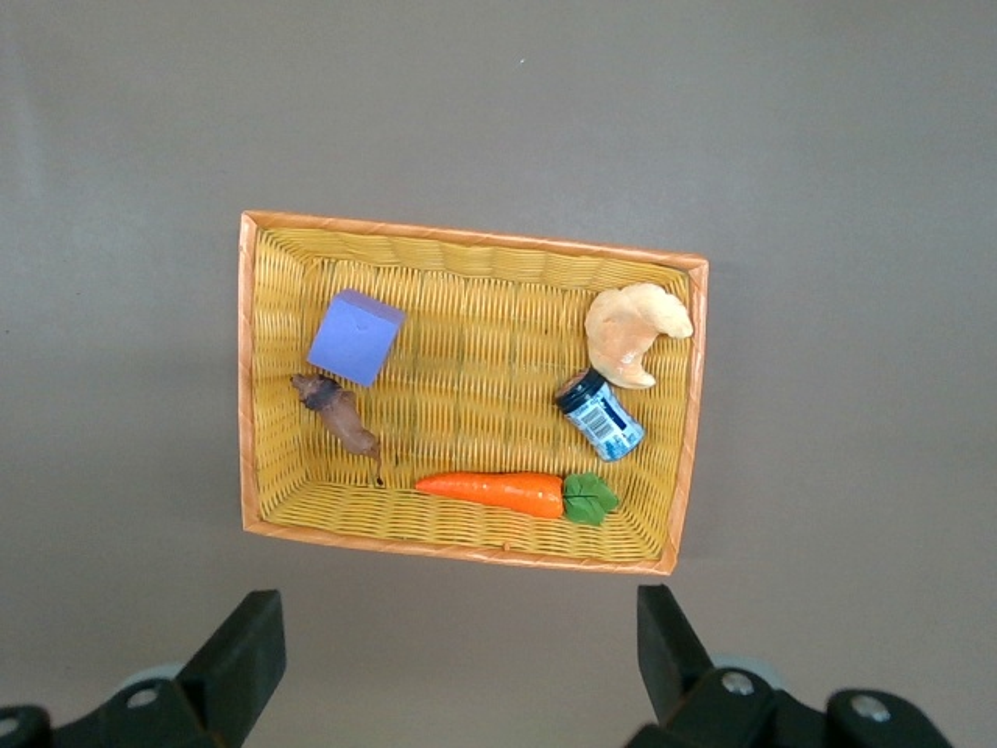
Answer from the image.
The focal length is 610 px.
From the camera's view, the space between the purple cube located at (359, 331) and the orange toy carrot lies on which side of the orange toy carrot, right or left? Format: JSON

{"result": "left"}

To shift a digital zoom from framing the purple cube located at (359, 331) to framing the orange toy carrot, which horizontal direction must the view pan in the image, right or left? Format: JSON

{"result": "right"}

If you swept your eyes up from the bottom edge of the picture, which of the purple cube located at (359, 331) or the orange toy carrot would you come to first? Format: JSON

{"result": "the orange toy carrot"}

If y grows downward from the top of the photo, does the orange toy carrot have a smaller y than the purple cube located at (359, 331)? Format: JSON

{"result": "no"}

If a camera's view just spans the purple cube located at (359, 331), would the yellow basket located at (489, 342) at that same distance fit inside it too? Format: JSON

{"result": "no"}

